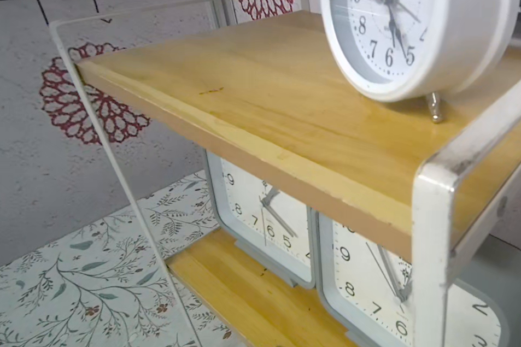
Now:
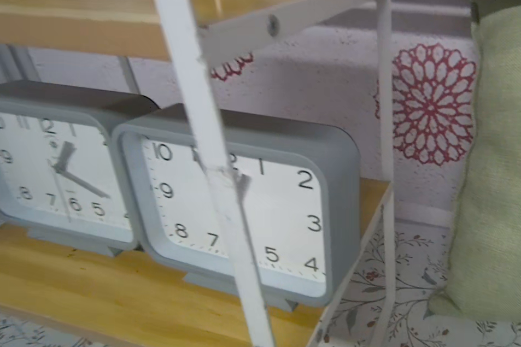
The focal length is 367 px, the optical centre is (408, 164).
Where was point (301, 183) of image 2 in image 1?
[475, 305]
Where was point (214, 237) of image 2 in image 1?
[377, 307]
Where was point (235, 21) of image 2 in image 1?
[475, 225]
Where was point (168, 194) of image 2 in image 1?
[346, 257]
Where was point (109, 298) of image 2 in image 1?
[287, 332]
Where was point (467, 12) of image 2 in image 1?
out of view
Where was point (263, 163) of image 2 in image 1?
hidden
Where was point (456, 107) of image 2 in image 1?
out of view
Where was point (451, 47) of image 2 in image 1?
out of view
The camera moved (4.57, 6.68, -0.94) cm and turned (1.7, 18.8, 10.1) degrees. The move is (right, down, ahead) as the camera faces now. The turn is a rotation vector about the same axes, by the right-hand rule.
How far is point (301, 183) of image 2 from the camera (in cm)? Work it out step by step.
Same point in image 1: (475, 305)
Lens distortion: small, but non-square pixels can throw off triangulation
Estimated depth ≈ 20.6 cm
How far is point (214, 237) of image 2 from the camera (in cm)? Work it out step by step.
Same point in image 1: (377, 307)
Lens distortion: small, but non-square pixels can throw off triangulation
Estimated depth ≈ 25.1 cm
